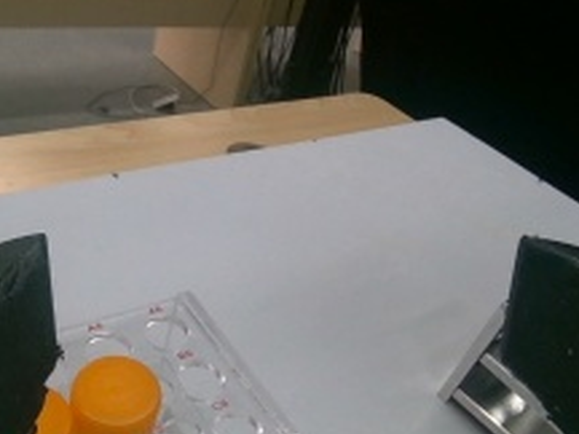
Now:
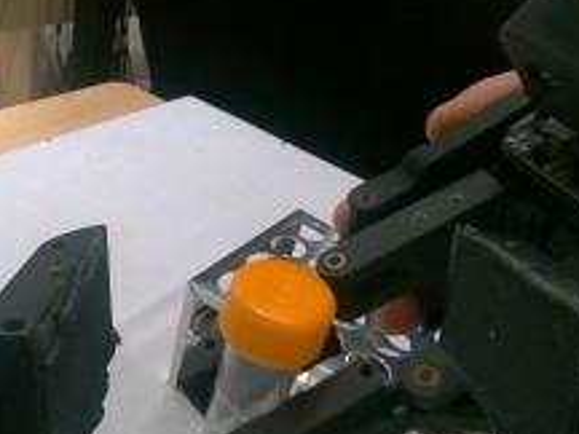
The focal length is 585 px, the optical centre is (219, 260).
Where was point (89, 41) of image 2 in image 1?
[310, 48]
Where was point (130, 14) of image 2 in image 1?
[354, 26]
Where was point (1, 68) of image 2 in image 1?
[217, 63]
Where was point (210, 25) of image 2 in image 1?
[438, 46]
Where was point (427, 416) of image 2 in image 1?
moved
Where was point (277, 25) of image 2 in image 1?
[515, 55]
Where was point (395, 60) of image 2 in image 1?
out of view
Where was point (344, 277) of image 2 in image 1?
moved
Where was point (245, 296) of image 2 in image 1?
moved
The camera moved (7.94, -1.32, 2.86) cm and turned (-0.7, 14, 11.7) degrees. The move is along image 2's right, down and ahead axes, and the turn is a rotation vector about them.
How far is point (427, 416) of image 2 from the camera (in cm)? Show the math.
In image 1: it moved, so can't triangulate
Estimated depth ≈ 11.6 cm
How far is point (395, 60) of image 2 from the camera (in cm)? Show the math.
In image 1: out of view, so can't triangulate
Estimated depth ≈ 106.5 cm
